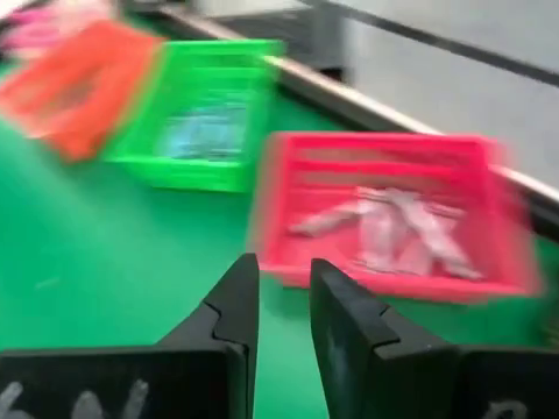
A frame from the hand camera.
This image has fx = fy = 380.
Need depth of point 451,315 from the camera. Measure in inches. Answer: Estimated at 10.1 in.
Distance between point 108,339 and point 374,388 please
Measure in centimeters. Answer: I'd say 24.6 cm.
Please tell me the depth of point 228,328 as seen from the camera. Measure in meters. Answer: 0.064 m.
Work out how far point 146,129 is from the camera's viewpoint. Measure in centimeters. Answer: Roughly 33.8 cm.
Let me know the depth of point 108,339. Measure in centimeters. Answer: Around 26.1 cm.
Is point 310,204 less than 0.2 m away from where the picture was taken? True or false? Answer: False.
